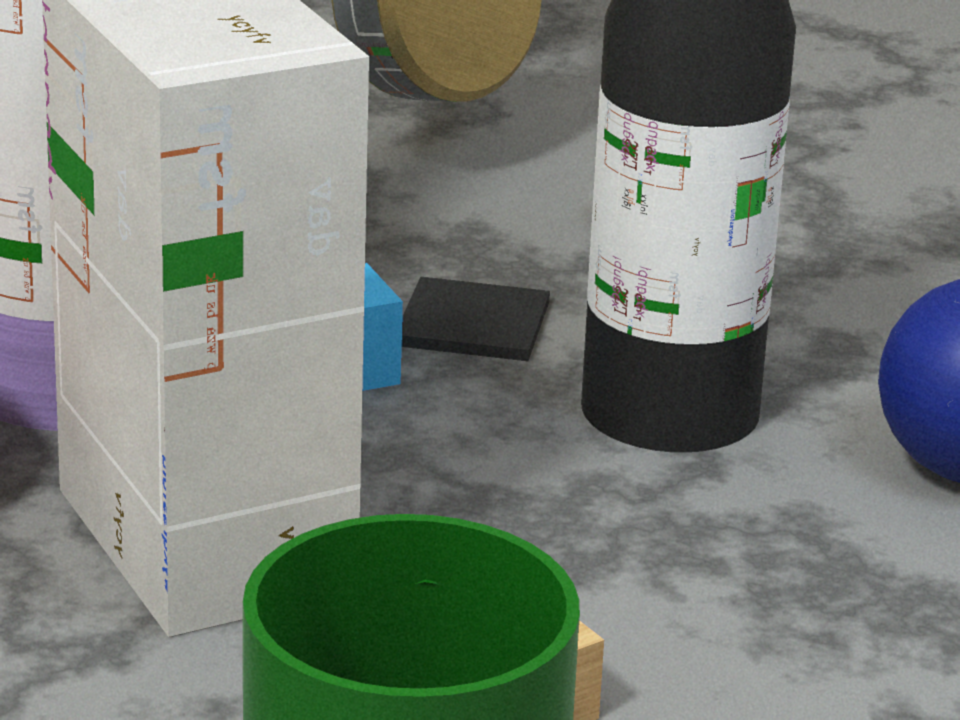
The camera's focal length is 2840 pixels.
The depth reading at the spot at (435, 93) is 1073 mm.
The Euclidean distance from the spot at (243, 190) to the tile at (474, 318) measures 243 mm.
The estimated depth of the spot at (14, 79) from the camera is 868 mm.
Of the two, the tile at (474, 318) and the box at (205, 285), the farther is the tile.
